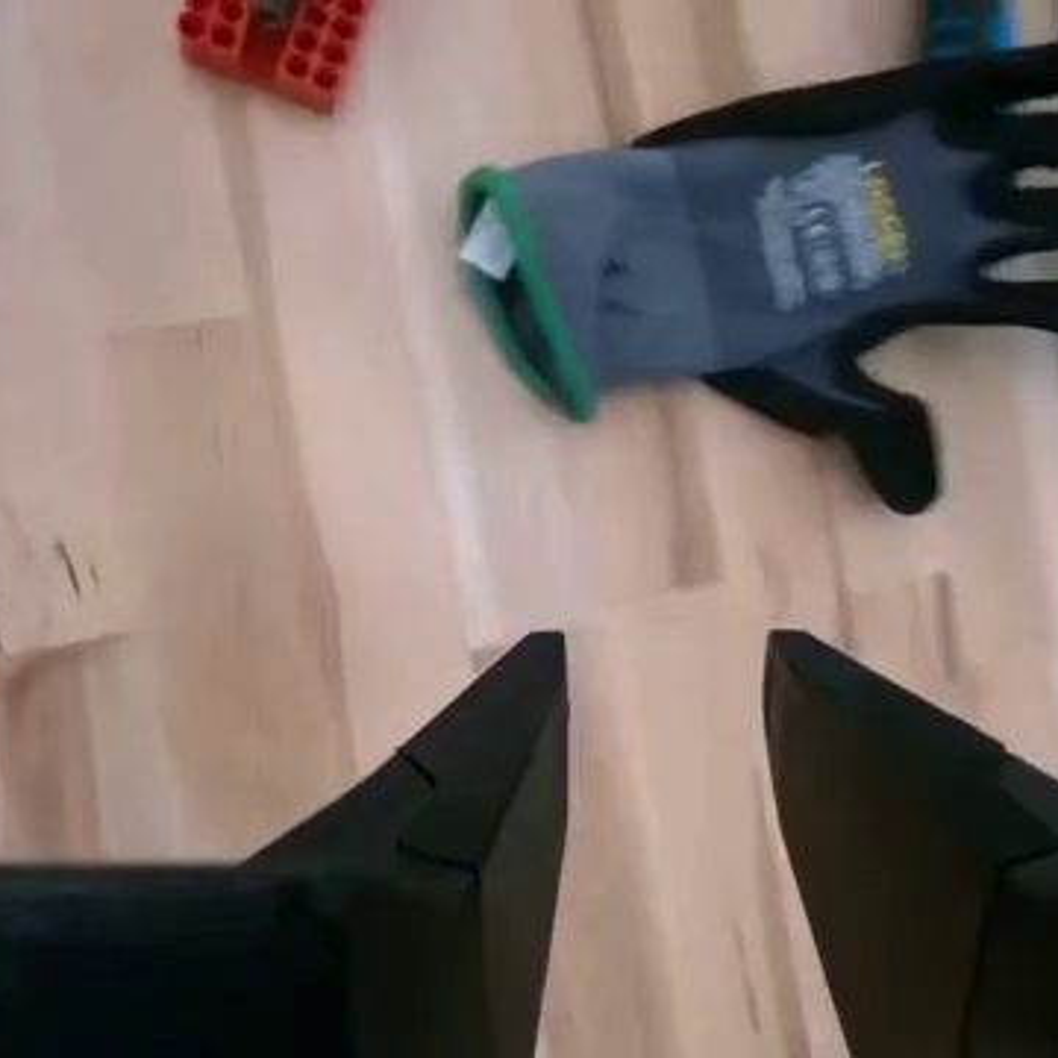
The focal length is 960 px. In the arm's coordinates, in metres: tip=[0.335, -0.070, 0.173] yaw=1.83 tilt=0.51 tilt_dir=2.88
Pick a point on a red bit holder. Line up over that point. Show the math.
Red bit holder: pixel (286, 57)
Where the gripper would land: (441, 630)
Gap right in the image ≈ -0.049 m
Gap up in the image ≈ 0.160 m
Image right, in the arm's axes = (cos(yaw), sin(yaw)) = (cos(1.83), sin(1.83)) = (-0.256, 0.967)
Image up, in the arm's axes = (-sin(yaw), cos(yaw)) = (-0.967, -0.256)
Move = gap right * image right + gap up * image up = -0.049 * (-0.256, 0.967) + 0.160 * (-0.967, -0.256) = (-0.142, -0.088) m
Target = tip + move = (0.335, -0.070) + (-0.142, -0.088) = (0.193, -0.158) m
Length of the move = sqrt((-0.142)^2 + (-0.088)^2) = 0.167 m
Already lined up (within 0.02 m)? 0.167 >= 0.02, so no
